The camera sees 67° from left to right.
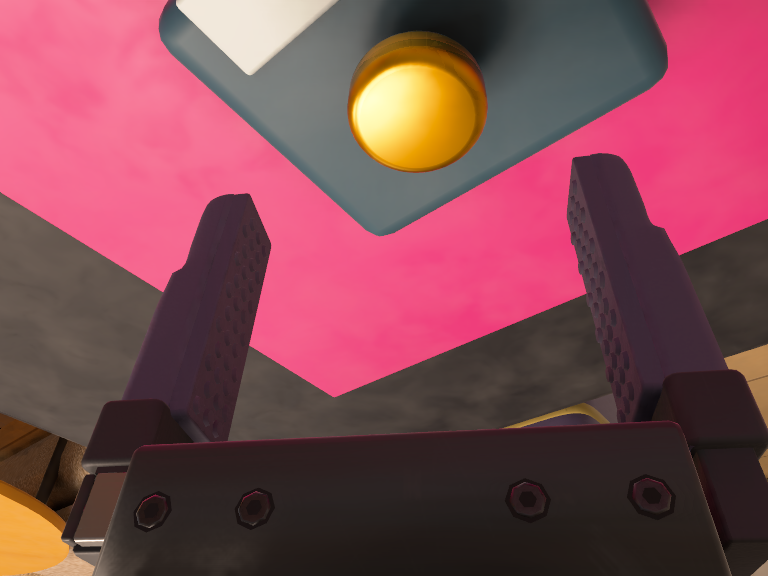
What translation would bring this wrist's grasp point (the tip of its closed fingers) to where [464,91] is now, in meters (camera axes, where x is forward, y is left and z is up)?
(0.026, -0.016, 0.034)

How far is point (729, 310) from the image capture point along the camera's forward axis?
36.7 cm

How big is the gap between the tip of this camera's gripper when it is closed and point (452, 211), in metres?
0.176

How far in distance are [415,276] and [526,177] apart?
90 mm

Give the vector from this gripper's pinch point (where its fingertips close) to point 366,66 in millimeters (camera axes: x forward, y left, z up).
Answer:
(25, 10, 41)

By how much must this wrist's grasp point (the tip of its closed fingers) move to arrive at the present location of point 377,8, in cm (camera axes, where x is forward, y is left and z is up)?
(4.3, 0.8, 6.5)

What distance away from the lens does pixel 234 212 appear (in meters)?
0.123

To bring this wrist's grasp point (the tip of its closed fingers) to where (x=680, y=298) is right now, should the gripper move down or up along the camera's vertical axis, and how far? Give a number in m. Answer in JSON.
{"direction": "down", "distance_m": 0.020}

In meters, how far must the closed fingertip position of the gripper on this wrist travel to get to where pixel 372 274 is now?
0.212

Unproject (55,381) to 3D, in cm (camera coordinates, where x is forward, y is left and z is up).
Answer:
(45.5, 25.9, -7.4)

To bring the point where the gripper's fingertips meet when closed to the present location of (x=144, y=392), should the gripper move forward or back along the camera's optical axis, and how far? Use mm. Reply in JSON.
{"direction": "back", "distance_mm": 35}

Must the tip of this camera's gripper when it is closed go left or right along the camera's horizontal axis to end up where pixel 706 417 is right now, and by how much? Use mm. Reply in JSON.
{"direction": "right", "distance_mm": 36}

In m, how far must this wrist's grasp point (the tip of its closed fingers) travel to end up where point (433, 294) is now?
0.226

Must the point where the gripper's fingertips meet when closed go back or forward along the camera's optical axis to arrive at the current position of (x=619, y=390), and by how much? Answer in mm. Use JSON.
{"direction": "back", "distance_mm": 35}

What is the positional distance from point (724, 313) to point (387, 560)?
1.236 ft

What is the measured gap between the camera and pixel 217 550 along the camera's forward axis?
6.5cm

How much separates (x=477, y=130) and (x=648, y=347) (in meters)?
0.096

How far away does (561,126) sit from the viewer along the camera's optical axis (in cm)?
20.1

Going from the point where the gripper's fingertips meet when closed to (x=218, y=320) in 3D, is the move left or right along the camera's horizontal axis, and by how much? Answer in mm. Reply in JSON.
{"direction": "left", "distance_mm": 36}

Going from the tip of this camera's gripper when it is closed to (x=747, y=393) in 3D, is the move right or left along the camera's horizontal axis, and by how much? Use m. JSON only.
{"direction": "right", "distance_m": 0.043}
